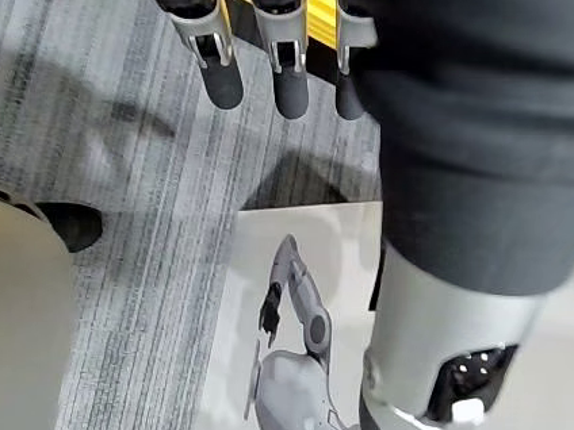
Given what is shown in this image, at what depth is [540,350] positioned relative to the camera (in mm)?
208

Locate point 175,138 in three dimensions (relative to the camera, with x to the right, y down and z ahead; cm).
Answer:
(-16.2, -11.4, 63.7)

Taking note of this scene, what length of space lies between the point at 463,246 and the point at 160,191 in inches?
23.20

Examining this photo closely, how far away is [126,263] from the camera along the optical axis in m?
0.597

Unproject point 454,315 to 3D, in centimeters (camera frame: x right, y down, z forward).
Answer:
(3.6, 2.2, 8.4)

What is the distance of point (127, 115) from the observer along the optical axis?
24.22 inches

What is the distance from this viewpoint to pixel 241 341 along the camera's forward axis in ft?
1.834

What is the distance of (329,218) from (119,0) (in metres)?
0.457

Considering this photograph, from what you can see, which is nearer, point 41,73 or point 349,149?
point 41,73

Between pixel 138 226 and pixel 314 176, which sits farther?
pixel 314 176

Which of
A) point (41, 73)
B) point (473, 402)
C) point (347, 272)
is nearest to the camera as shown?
point (473, 402)

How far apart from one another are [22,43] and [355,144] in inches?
20.33

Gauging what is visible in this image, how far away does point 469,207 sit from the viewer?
67 mm

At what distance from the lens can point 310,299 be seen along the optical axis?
16.65 inches

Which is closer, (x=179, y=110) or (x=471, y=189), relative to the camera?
(x=471, y=189)

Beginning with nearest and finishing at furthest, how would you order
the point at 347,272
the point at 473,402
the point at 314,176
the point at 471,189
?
the point at 471,189, the point at 473,402, the point at 347,272, the point at 314,176

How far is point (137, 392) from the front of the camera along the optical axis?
59.6 centimetres

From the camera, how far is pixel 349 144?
77.5cm

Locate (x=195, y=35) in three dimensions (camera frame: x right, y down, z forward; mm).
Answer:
(-29, -59, 139)

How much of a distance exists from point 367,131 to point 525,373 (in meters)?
0.633

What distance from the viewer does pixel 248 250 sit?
60.8 centimetres

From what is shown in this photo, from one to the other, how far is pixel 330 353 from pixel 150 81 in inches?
18.71

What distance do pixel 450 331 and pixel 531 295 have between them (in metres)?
0.019
